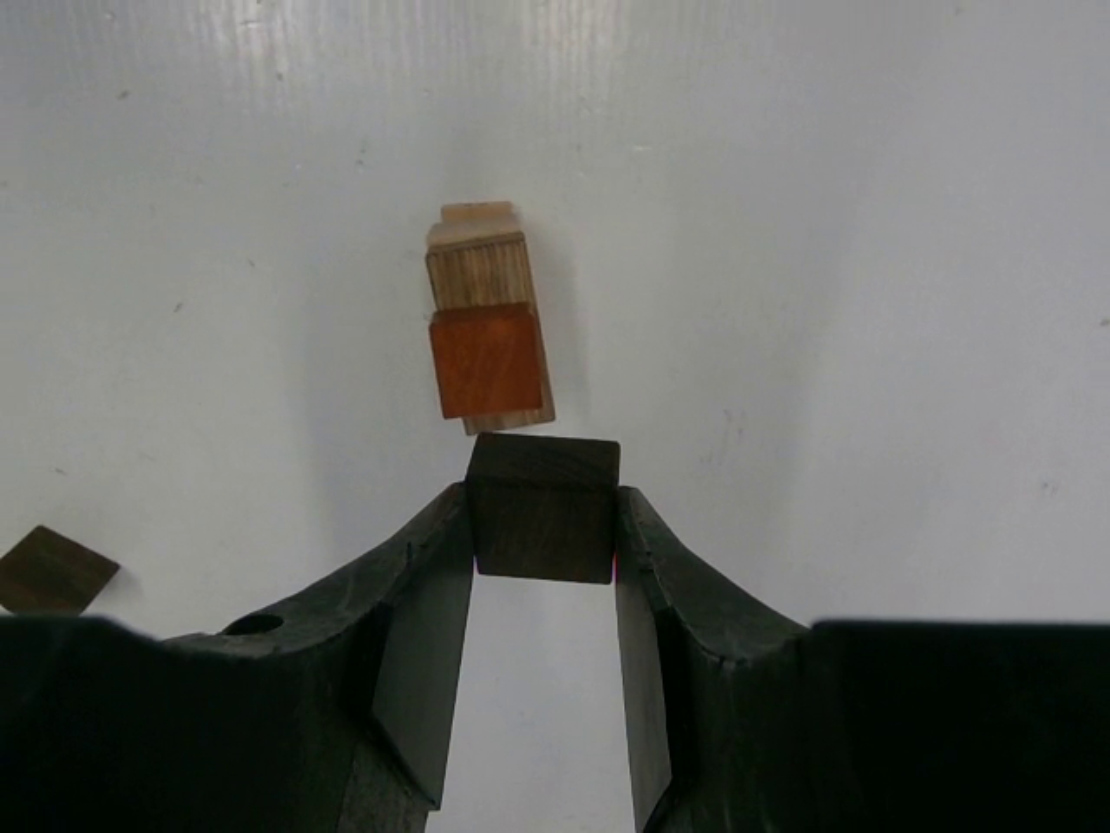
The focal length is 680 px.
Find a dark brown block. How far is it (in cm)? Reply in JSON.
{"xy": [541, 493], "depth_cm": 13.2}
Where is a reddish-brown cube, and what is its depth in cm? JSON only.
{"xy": [483, 346], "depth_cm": 19.3}
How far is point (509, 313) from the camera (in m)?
0.196
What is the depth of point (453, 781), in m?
0.365
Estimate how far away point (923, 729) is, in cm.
3.0
